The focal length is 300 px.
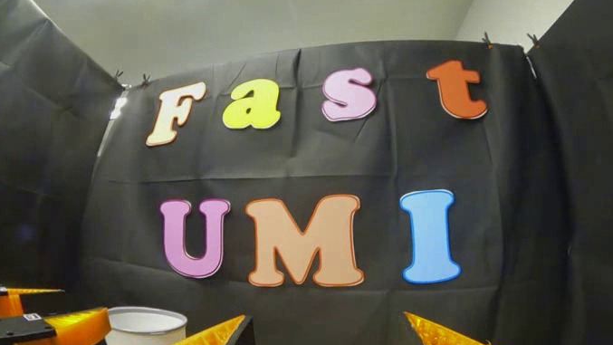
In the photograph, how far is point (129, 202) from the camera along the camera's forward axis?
3.688 ft

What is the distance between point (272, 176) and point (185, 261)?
0.463 meters

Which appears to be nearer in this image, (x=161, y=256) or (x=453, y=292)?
(x=453, y=292)

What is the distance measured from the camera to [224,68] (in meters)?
1.333

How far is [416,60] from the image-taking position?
106.2 centimetres

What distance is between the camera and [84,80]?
113.6 cm

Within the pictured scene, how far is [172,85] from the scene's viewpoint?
1.390m

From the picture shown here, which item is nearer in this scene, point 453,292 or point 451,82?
point 453,292

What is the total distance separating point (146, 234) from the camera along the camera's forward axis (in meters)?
1.031

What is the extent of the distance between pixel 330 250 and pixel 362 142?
40.2 cm

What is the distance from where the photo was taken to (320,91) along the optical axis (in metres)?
1.105

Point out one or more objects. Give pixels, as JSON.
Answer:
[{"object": "bin", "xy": [145, 331]}]

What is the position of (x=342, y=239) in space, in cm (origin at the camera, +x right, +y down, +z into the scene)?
(10.6, 21.8, 84.3)

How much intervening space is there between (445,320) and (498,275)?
0.211 metres

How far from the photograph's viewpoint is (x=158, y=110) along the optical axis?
1.315 m

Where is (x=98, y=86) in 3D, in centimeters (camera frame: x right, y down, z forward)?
(-110.5, -57.2, 125.3)

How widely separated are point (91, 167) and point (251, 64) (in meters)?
0.976
